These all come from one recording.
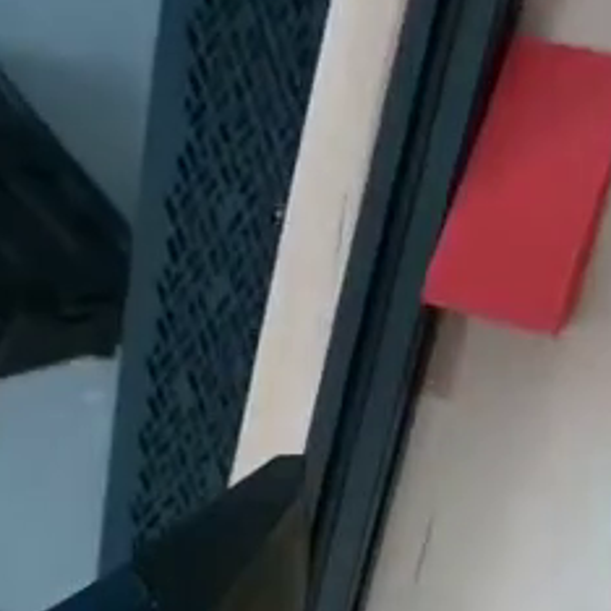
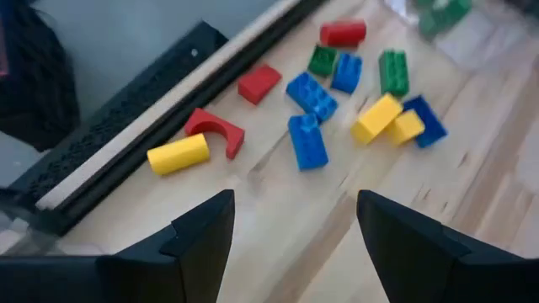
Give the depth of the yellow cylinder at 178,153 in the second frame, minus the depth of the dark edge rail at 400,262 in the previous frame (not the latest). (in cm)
9.5 cm.

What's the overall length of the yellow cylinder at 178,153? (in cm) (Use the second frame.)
6.2 cm.

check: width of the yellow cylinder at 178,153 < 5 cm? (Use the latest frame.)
Yes.

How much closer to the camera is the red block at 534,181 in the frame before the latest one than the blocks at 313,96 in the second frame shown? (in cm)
15.9 cm.

